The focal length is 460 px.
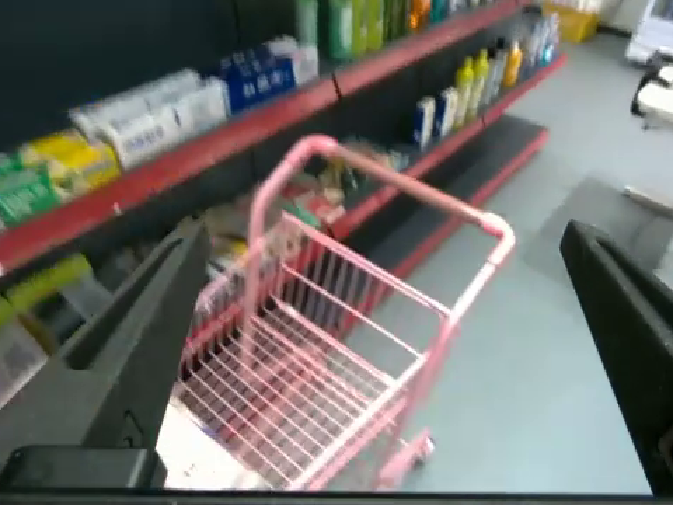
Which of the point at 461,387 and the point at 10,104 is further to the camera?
the point at 461,387

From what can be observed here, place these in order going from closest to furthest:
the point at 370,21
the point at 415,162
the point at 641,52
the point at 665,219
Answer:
the point at 370,21
the point at 415,162
the point at 665,219
the point at 641,52

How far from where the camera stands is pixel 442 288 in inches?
68.17

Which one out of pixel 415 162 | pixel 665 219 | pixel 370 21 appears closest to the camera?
pixel 370 21

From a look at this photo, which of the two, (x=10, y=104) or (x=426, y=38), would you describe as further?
(x=426, y=38)

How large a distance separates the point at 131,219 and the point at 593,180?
2.036 m

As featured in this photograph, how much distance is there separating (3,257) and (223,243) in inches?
21.75

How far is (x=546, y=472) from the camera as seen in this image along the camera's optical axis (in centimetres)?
129.7

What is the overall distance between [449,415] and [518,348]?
0.356 m

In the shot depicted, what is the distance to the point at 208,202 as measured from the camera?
1.210m

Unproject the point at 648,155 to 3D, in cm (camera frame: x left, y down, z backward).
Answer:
(-160.0, -50.0, -230.5)

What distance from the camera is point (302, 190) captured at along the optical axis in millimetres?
1311

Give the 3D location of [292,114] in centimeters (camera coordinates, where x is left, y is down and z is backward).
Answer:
(8.7, -27.1, -90.8)

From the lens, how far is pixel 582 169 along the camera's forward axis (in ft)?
7.228

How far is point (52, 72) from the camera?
0.850 meters

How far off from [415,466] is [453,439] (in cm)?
14.3

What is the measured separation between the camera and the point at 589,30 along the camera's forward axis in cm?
325.1

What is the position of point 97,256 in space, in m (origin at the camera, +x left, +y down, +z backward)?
(0.535, 0.009, -1.035)

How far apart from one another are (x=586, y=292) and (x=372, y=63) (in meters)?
1.045

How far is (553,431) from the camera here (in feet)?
4.505

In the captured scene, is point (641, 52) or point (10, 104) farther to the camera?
point (641, 52)

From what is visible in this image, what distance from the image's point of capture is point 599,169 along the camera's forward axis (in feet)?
7.249

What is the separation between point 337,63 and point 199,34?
317 mm
